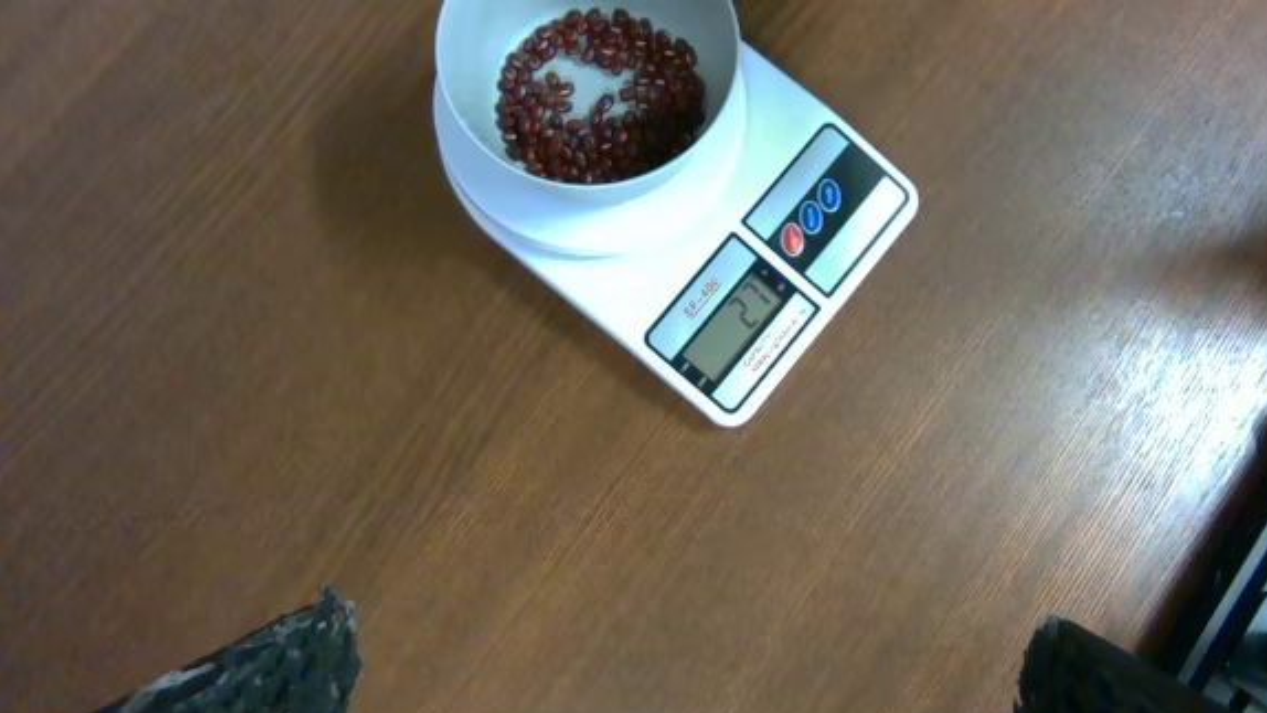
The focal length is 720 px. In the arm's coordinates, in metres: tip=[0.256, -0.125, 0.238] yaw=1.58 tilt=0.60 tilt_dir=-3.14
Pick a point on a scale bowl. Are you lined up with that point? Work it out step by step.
Scale bowl: at (462, 54)
Going straight down, the gripper lands at: (695, 545)
Error right in the picture ≈ -0.098 m
Error up in the picture ≈ 0.201 m
Picture right, in the arm's axes = (cos(yaw), sin(yaw)) = (cos(1.58), sin(1.58)) = (-0.009, 1.000)
Picture up, in the arm's axes = (-sin(yaw), cos(yaw)) = (-1.000, -0.009)
Move = error right × picture right + error up × picture up = -0.098 × (-0.009, 1.000) + 0.201 × (-1.000, -0.009) = (-0.200, -0.100) m
New position = tip + move = (0.256, -0.125) + (-0.200, -0.100) = (0.056, -0.225) m
Length of the move = √((-0.200)² + (-0.100)²) = 0.224 m
Lined up (within 0.02 m)? 0.224 ≥ 0.02, so no
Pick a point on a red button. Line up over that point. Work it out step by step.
Red button: at (795, 241)
Going straight down, the gripper lands at: (695, 545)
Error right in the picture ≈ 0.045 m
Error up in the picture ≈ 0.145 m
Picture right, in the arm's axes = (cos(yaw), sin(yaw)) = (cos(1.58), sin(1.58)) = (-0.009, 1.000)
Picture up, in the arm's axes = (-sin(yaw), cos(yaw)) = (-1.000, -0.009)
Move = error right × picture right + error up × picture up = 0.045 × (-0.009, 1.000) + 0.145 × (-1.000, -0.009) = (-0.145, 0.044) m
New position = tip + move = (0.256, -0.125) + (-0.145, 0.044) = (0.111, -0.081) m
Length of the move = √((-0.145)² + 0.044²) = 0.152 m
Lined up before the move (within 0.02 m)? 0.152 ≥ 0.02, so no
